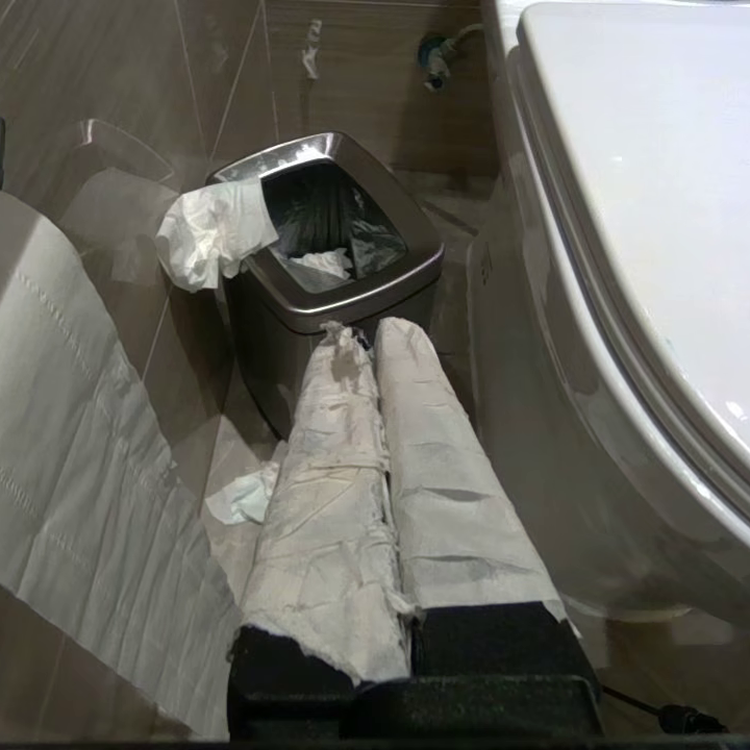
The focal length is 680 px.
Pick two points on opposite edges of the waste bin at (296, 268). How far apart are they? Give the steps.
True span: about 21.4 cm
Endpoints: (229, 320), (402, 188)
Apparent span = sqrt((402 - 229)^2 + (320 - 188)^2) = 218 px
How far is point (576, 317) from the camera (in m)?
0.43
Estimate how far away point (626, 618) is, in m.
0.69
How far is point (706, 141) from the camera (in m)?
0.45
